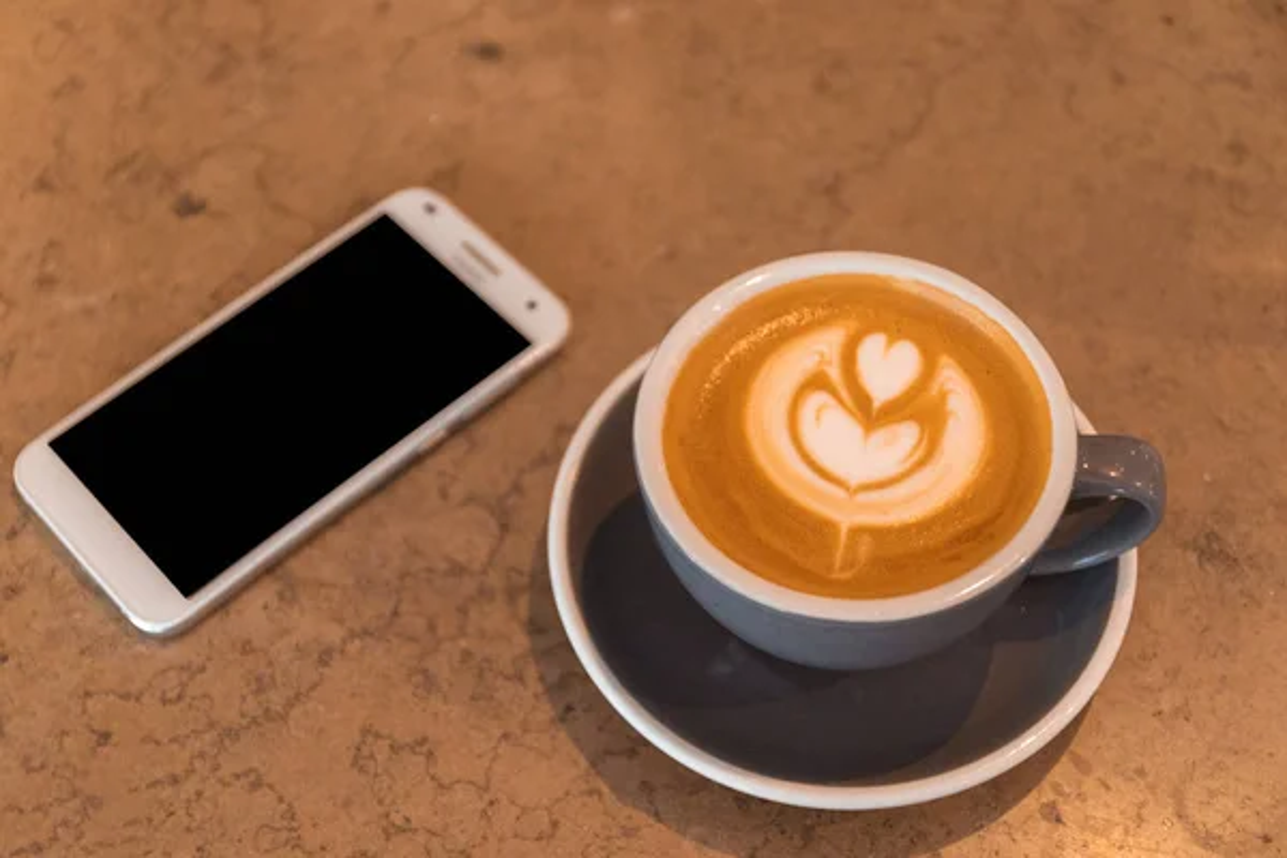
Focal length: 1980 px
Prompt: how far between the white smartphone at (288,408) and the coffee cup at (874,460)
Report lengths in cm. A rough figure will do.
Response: 17 cm.

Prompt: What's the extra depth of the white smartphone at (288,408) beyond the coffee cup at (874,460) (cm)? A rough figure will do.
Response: 7 cm.

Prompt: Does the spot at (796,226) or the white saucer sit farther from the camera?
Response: The spot at (796,226).

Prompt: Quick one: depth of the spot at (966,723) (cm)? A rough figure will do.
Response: 48 cm.

